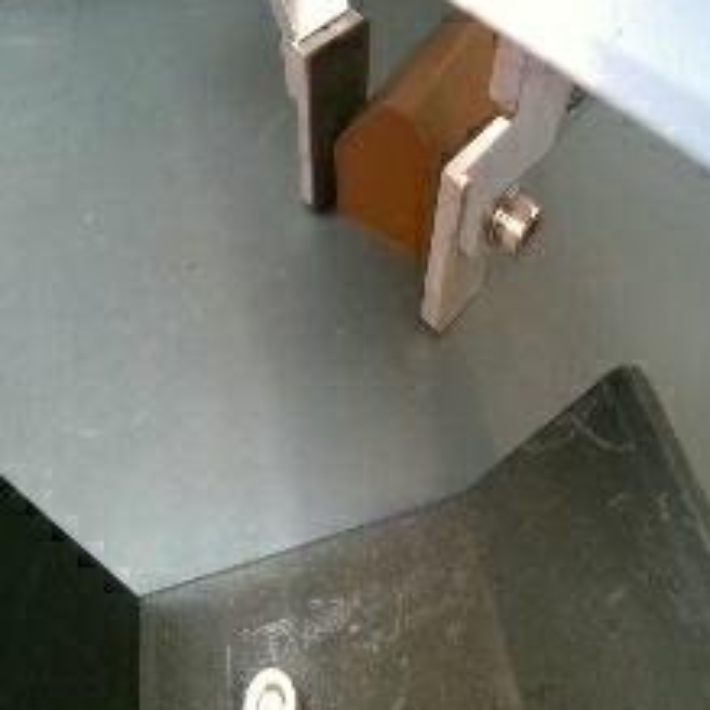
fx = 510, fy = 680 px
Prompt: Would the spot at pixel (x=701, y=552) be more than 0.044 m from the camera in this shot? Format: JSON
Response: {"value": true}

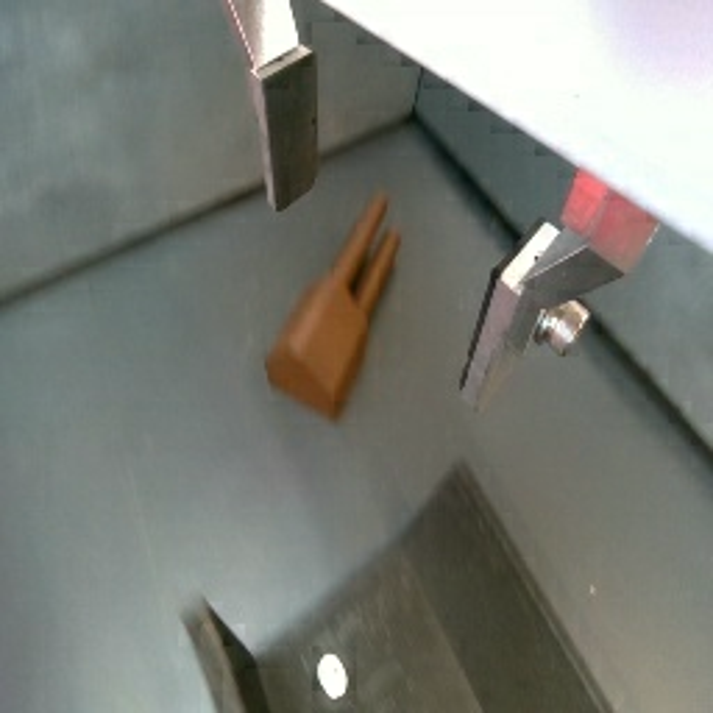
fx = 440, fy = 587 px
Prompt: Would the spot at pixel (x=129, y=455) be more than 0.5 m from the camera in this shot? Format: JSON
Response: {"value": false}

